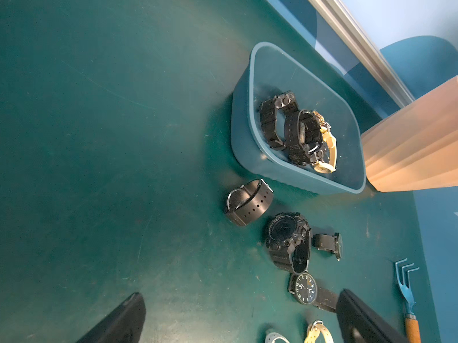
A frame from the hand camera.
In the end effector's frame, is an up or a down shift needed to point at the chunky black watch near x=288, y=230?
down
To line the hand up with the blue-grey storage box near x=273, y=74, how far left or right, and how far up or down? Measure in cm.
right 4.7cm, up 9.0cm
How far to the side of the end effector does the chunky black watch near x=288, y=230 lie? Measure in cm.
right 5.8cm
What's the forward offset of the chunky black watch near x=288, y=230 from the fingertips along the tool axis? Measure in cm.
12.1cm
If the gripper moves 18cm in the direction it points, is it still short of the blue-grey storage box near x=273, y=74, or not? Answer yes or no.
yes
